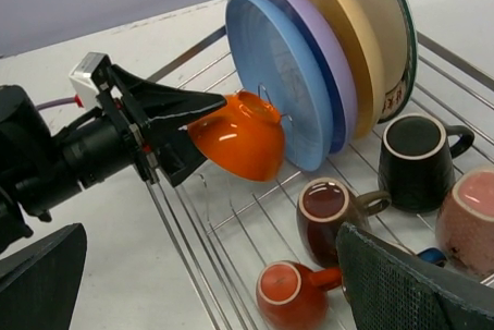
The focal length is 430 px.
Which sideways direction, as seen in the image, moves the gripper away from the lavender plate at (328, 51)?
[a] left
[b] right
[a] left
Compared to the lavender plate at (328, 51), is the dish rack at (231, 224) more to the left or to the right in this photo?
[a] right
[b] left
[b] left
Is the Euclidean distance from the gripper fingertips to the tan plate at (349, 23) at most 0.1 m?
[a] Yes
[b] No
[b] No
The orange mug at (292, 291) left or right of gripper?
[a] left
[b] right
[b] right
